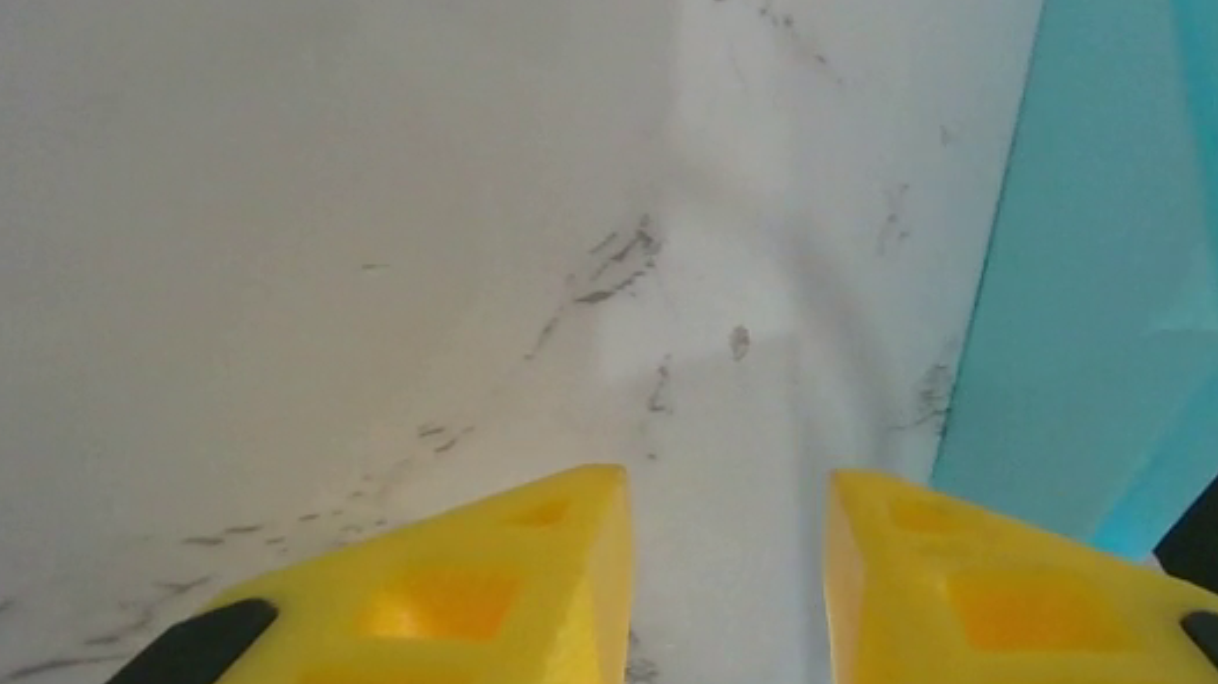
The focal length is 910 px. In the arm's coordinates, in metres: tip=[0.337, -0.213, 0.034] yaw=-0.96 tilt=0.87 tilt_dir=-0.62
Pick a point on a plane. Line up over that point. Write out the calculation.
Plane: pixel (1189, 214)
Where the gripper would land: (585, 440)
Gap right in the image ≈ 0.089 m
Gap up in the image ≈ 0.019 m
Image right, in the arm's axes = (cos(yaw), sin(yaw)) = (cos(-0.96), sin(-0.96)) = (0.574, -0.819)
Image up, in the arm's axes = (-sin(yaw), cos(yaw)) = (0.819, 0.574)
Move = gap right × image right + gap up × image up = 0.089 × (0.574, -0.819) + 0.019 × (0.819, 0.574) = (0.067, -0.062) m
Goal = tip + move = (0.337, -0.213) + (0.067, -0.062) = (0.404, -0.275) m
Length of the move = √(0.067² + (-0.062)²) = 0.091 m
Lined up to begin with (within 0.02 m)? 0.091 ≥ 0.02, so no
